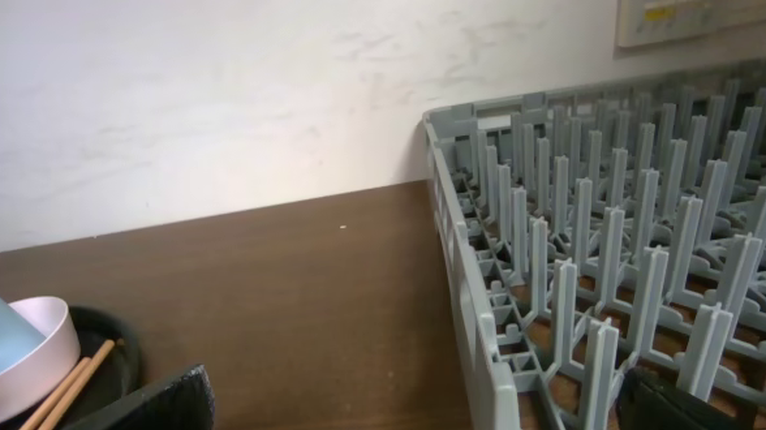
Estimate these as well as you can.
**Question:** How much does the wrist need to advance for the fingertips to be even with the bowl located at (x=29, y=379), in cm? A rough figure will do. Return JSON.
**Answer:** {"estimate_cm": 17}

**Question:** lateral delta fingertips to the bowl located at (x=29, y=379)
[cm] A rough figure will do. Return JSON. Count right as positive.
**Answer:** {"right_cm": -29}

